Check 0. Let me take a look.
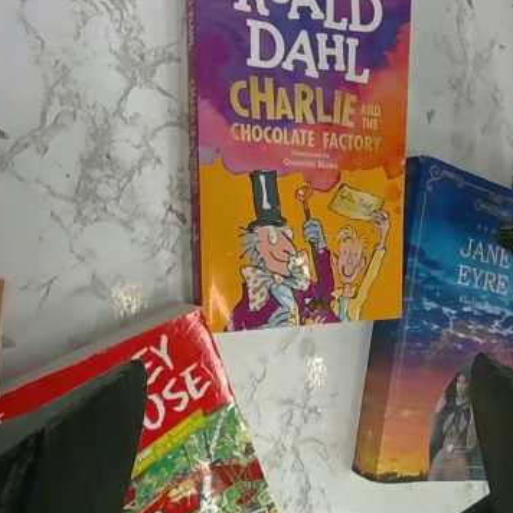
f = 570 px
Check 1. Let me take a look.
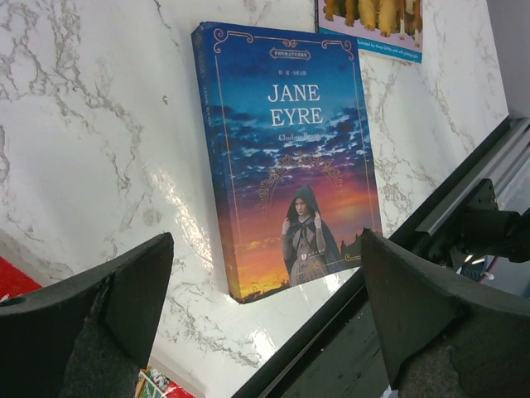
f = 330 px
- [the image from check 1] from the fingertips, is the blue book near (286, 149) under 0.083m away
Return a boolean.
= false
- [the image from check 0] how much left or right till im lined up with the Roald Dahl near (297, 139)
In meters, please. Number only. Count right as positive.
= -0.006
